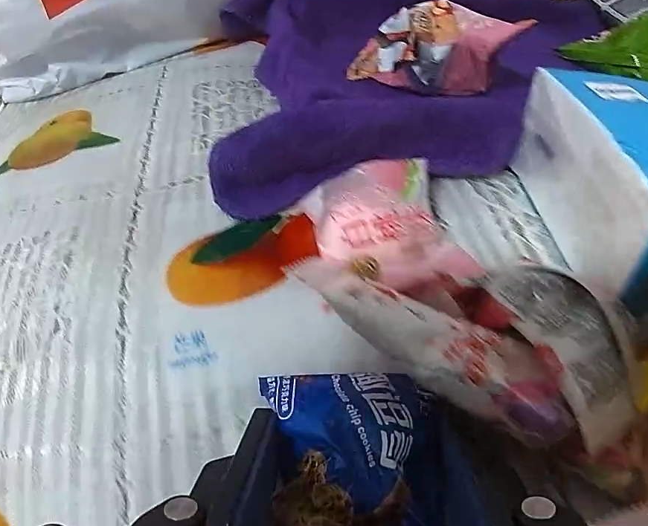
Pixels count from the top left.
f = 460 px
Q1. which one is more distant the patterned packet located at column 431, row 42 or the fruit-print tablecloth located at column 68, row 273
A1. Out of the patterned packet located at column 431, row 42 and the fruit-print tablecloth located at column 68, row 273, the one further from the camera is the patterned packet.

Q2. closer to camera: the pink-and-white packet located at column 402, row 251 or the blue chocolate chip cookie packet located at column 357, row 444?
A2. Checking the pink-and-white packet located at column 402, row 251 against the blue chocolate chip cookie packet located at column 357, row 444, the one with less depth is the blue chocolate chip cookie packet.

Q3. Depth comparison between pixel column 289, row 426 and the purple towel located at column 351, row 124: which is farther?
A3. In this photo, of pixel column 289, row 426 and the purple towel located at column 351, row 124, the more distant one is the purple towel located at column 351, row 124.

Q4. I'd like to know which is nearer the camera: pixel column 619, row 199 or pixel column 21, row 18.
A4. Between pixel column 619, row 199 and pixel column 21, row 18, the one more in the foreground is pixel column 619, row 199.

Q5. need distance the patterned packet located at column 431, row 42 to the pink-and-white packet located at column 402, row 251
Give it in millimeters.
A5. As the crow flies, the patterned packet located at column 431, row 42 to the pink-and-white packet located at column 402, row 251 is 128 mm.

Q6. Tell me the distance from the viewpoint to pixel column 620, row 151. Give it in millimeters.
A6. By my estimate, pixel column 620, row 151 is 120 mm from the camera.

